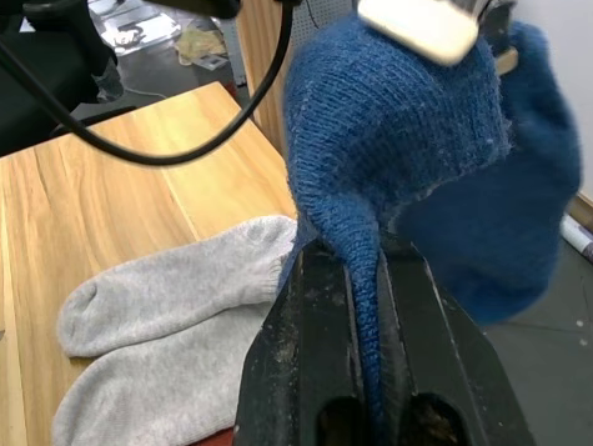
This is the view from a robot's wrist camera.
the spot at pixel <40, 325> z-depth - 13.9 in
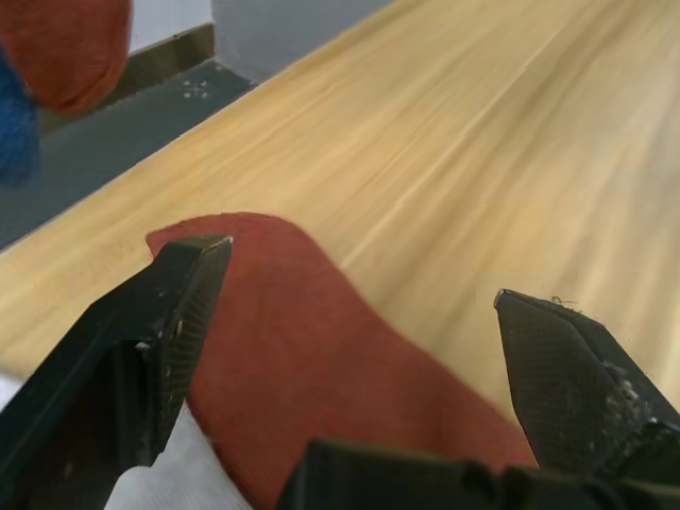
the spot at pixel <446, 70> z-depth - 10.8 in
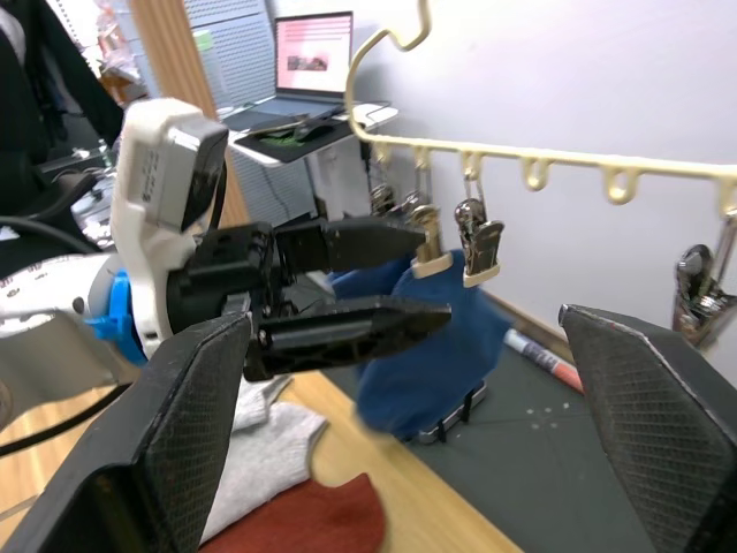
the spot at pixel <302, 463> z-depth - 14.0 in
